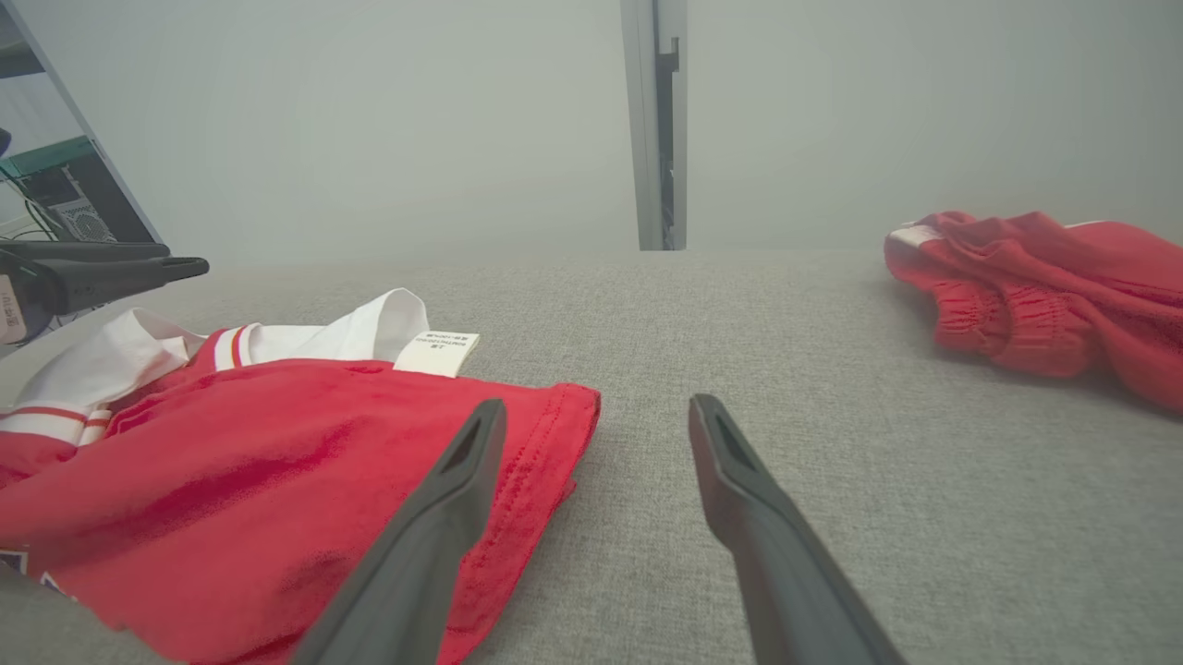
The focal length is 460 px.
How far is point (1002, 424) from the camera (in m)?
0.18
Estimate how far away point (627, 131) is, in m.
0.59
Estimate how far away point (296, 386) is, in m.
0.17
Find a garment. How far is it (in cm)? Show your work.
Position in the image: (1057, 296)
Opposite edges: (1022, 370), (1060, 225)
Size in the image = sqrt((1060 - 1022)**2 + (370 - 225)**2) = 150 px
Real size ~ 6.0 cm
Distance = focal length * real size / size in the image = 460 * 6.0 / 150 = 18.4 cm
